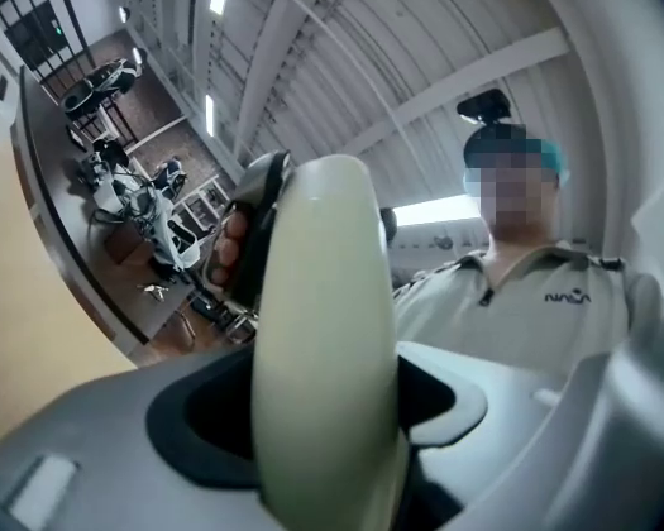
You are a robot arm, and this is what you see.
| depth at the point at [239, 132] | 2.7 m. |
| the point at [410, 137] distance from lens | 1.6 m. |
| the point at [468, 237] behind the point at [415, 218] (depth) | 0.4 m. |
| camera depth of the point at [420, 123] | 1.4 m. |
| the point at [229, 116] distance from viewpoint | 2.9 m. |
